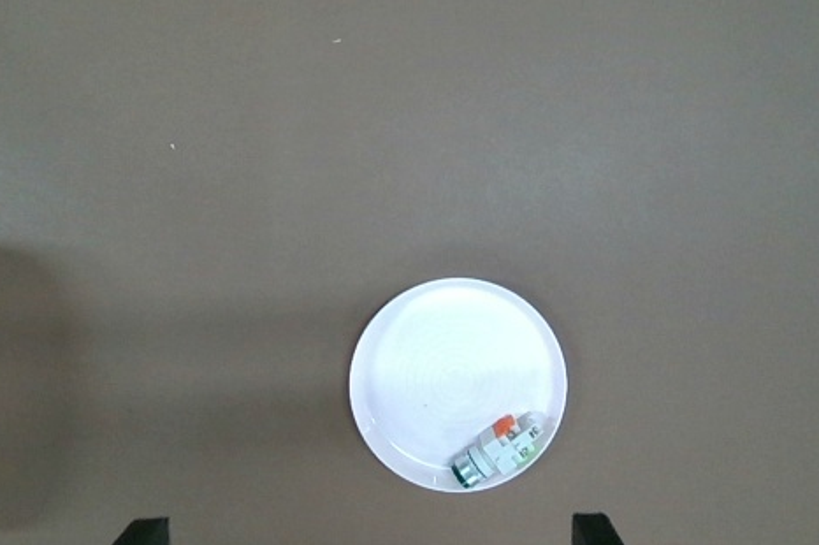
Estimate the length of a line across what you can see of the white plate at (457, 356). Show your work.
Physical size ≈ 18.5 cm
Edge pixels: (350, 385), (566, 385)
Apparent size = 566 - 350 = 216 px
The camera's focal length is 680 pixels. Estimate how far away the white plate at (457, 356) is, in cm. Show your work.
Depth = focal length · physical size / apparent size = 680 · 18.5 / 216 = 58.2 cm
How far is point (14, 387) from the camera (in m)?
0.600
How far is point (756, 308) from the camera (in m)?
0.585
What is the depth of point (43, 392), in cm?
60.0
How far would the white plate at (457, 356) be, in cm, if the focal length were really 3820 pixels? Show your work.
Depth = focal length · physical size / apparent size = 3820 · 18.5 / 216 = 327.2 cm
